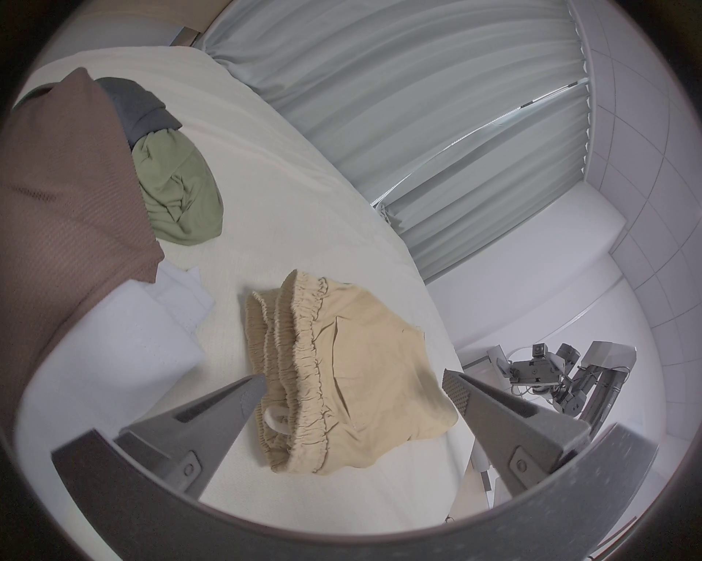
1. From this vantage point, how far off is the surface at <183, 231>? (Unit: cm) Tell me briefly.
The depth is 13.0 centimetres.
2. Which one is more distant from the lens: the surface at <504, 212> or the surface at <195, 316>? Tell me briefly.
The surface at <504, 212>.
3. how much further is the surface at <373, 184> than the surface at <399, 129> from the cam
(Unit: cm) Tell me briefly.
Depth difference is 29.3 centimetres.
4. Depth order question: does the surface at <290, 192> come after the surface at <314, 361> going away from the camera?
yep
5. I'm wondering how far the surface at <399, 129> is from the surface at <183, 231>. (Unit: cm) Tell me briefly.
Roughly 121.7 centimetres in a straight line.
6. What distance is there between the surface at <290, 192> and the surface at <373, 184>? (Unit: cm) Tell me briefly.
roughly 99.5 centimetres
